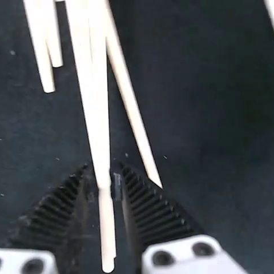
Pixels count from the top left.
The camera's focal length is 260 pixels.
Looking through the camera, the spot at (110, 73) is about 0.13 m away.
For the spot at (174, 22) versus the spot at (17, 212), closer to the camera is the spot at (174, 22).
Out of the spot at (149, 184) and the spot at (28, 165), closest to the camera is the spot at (149, 184).
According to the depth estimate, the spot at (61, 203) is 0.10 m from the camera.
